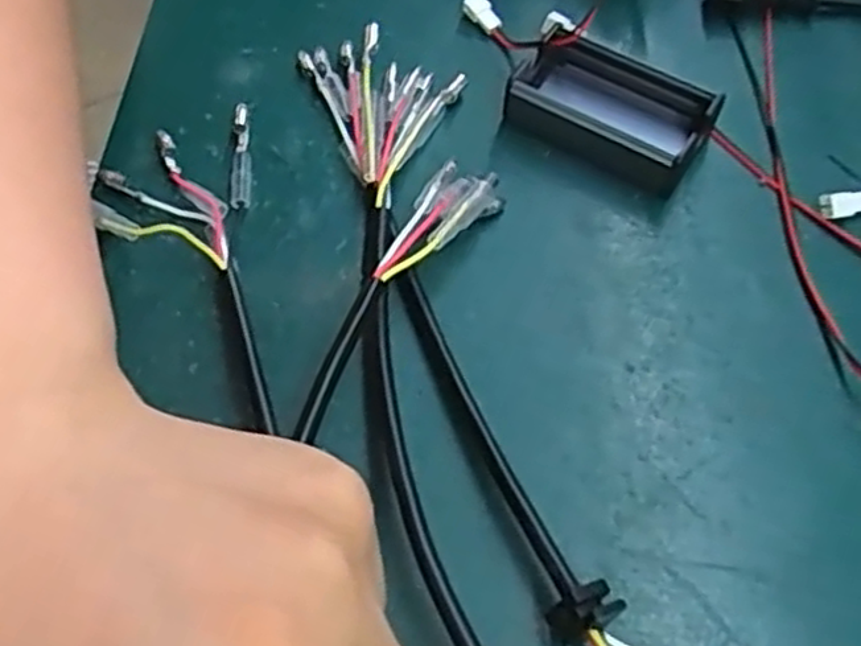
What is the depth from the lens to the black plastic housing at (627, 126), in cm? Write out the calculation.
Opposite edges: (516, 68), (700, 150)
True size across the view ≈ 5.6 cm
Size in pixels = √((700 − 516)² + (150 − 68)²) = 201 px
Focal length ≈ 900 px
Depth = focal length × true size ÷ size in pixels = 900 × 5.6 ÷ 201 = 25.1 cm
